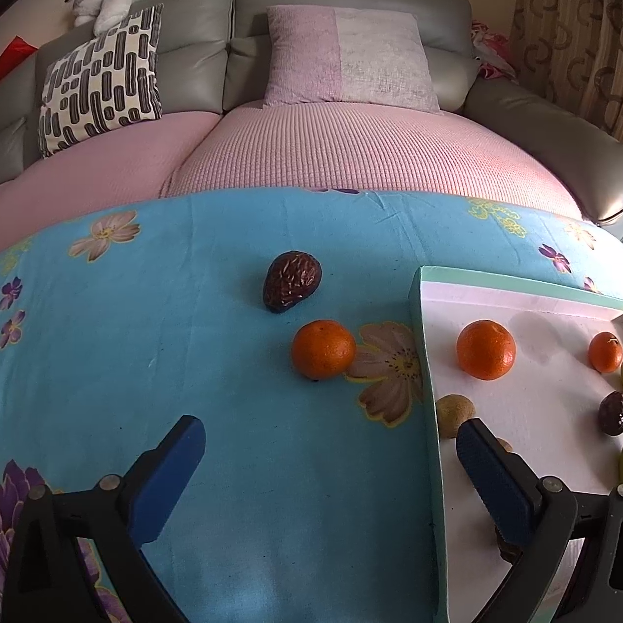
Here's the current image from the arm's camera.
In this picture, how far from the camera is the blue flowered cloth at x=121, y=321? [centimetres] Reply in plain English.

The z-distance from the camera to the blue flowered cloth at x=121, y=321 is 18.6 cm.

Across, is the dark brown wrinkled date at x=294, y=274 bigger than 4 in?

no

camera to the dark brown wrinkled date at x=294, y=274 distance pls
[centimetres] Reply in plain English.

The dark brown wrinkled date at x=294, y=274 has a depth from the camera of 19.1 cm.

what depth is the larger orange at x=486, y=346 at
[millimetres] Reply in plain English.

The camera is separated from the larger orange at x=486, y=346 by 157 mm.

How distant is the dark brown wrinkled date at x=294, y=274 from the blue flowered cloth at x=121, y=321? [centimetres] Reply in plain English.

Measured in 3D, the distance from the blue flowered cloth at x=121, y=321 to the dark brown wrinkled date at x=294, y=274 is 13.4 cm.

